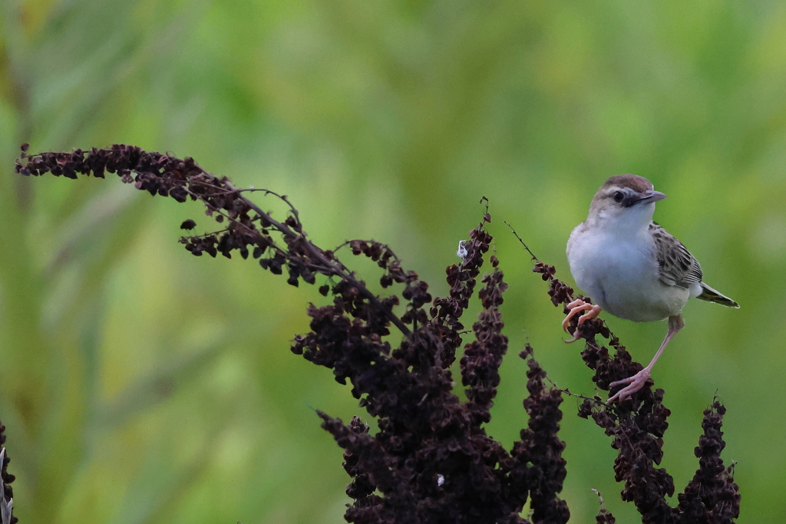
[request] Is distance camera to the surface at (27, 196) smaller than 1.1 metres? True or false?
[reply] true
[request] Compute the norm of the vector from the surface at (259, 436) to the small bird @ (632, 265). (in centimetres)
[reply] 22.3 centimetres
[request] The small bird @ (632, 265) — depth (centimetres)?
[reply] 42.2 centimetres
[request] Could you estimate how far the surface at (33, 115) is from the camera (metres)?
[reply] 0.463 metres
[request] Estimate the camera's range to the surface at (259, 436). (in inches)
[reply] 22.4 inches
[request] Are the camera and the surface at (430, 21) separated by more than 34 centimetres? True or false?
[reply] true
